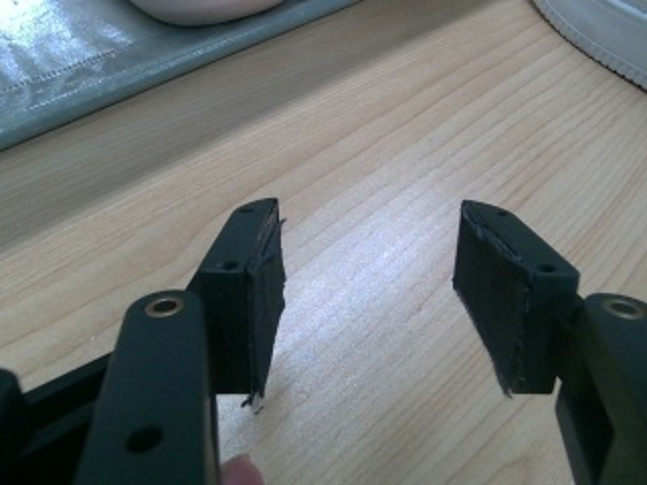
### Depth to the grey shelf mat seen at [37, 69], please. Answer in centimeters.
19.5 centimeters

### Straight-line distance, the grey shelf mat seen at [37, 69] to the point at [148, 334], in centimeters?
18.4 centimeters

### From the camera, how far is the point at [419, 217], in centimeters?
17.4 centimeters

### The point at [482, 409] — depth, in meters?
0.135 meters

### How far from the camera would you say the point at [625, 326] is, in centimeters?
6.6 centimeters

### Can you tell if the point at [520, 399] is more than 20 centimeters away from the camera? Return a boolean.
False

